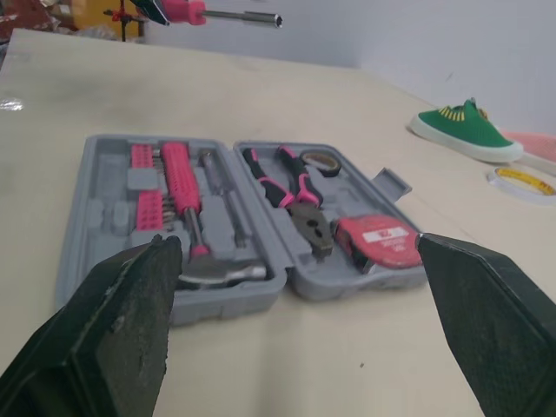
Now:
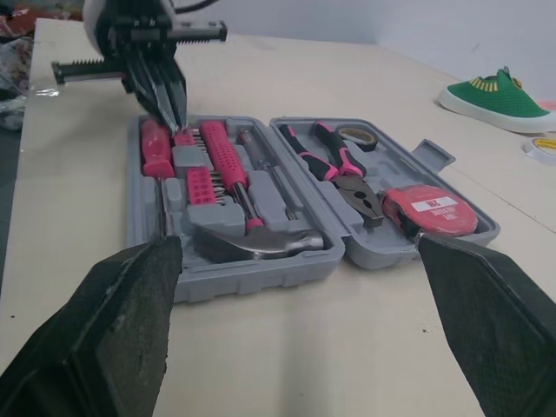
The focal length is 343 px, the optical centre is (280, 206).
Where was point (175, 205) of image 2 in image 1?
[119, 230]
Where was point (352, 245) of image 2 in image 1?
[295, 276]
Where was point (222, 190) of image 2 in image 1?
[173, 215]
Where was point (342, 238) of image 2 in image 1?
[286, 269]
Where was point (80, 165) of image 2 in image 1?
[30, 184]
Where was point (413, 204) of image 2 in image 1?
[364, 234]
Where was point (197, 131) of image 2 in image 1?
[158, 152]
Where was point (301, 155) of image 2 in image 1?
[260, 181]
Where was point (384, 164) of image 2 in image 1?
[345, 191]
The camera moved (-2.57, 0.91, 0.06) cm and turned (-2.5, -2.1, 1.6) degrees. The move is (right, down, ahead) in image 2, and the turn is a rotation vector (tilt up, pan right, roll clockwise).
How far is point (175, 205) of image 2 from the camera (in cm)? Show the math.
Same point in image 1: (119, 230)
Lens distortion: small
Corrected for the turn = (119, 230) rotated by (2.5, 2.1, -1.6) degrees = (135, 219)
Parallax in x = 135 - 175 = -40 px
Pixels from centre = 135 - 280 = -145 px
Depth = (focal length * move right - pixels from centre * move ahead) / parallax = (343 * (-2.57) - (-145) * 0.06) / (-40) = (-881.51 - (-8.7)) / (-40) = -872.81 / (-40) = 21.8 cm
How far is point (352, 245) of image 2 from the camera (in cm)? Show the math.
Same point in image 1: (295, 276)
Lens distortion: small
Corrected for the turn = (295, 276) rotated by (2.5, 2.1, -1.6) degrees = (309, 260)
Parallax in x = 309 - 352 = -43 px
Pixels from centre = 309 - 280 = 29 px
Depth = (focal length * move right - pixels from centre * move ahead) / parallax = (343 * (-2.57) - 29 * 0.06) / (-43) = (-881.51 - 1.74) / (-43) = -883.25 / (-43) = 20.5 cm
